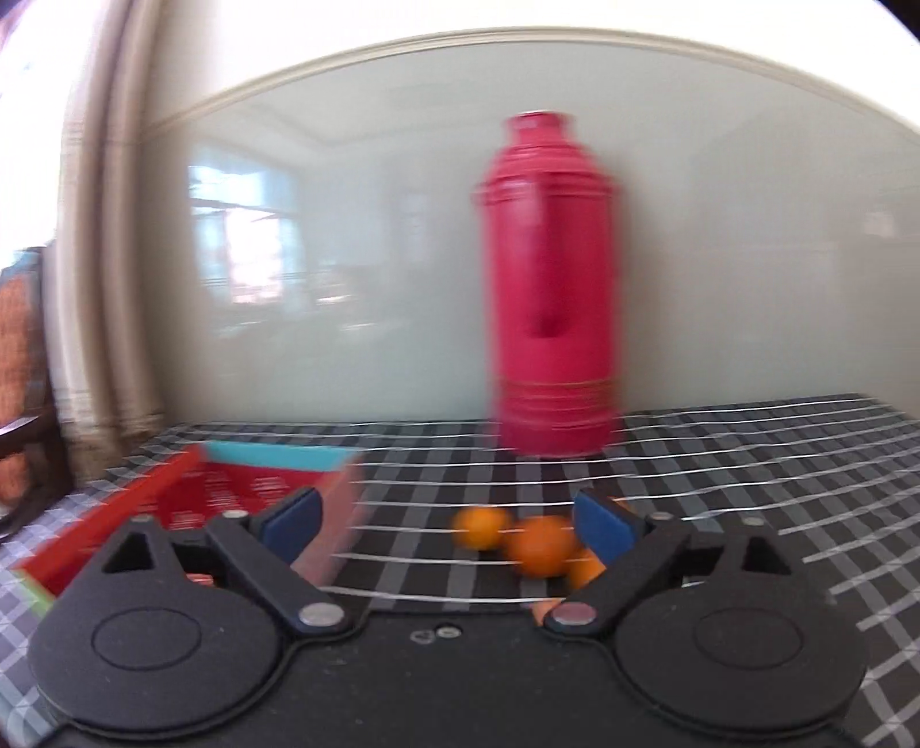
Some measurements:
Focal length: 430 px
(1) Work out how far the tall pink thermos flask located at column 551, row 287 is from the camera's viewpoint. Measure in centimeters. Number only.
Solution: 36.7
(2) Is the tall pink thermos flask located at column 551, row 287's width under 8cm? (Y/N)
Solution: N
